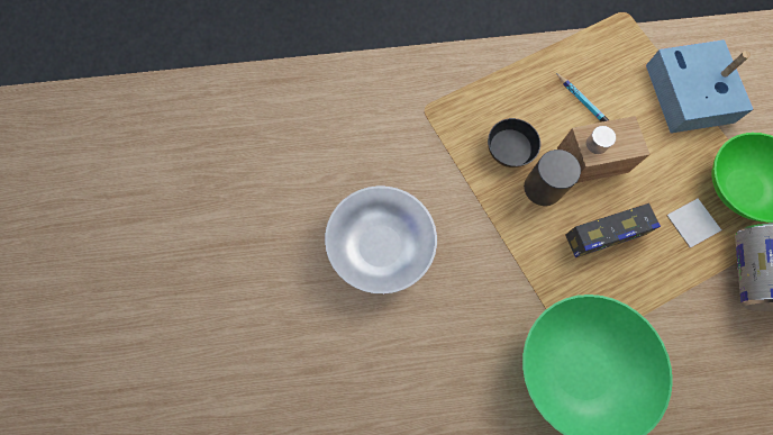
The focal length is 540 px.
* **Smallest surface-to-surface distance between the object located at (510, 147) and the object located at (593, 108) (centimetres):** 10.6
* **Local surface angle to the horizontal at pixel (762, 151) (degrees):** 53
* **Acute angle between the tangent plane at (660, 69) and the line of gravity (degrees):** 1
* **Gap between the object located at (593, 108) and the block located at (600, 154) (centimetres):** 2.1
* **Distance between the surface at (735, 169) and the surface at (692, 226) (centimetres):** 12.3
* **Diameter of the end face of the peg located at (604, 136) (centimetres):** 3.2
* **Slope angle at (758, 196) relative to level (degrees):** 1
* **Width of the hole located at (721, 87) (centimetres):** 2.1
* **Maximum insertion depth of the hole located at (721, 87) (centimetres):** 1.7
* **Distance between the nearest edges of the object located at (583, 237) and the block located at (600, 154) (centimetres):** 6.3
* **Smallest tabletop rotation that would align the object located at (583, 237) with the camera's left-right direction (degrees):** 18
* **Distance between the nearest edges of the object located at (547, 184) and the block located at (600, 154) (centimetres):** 1.1
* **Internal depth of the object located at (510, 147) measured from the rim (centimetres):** 2.1
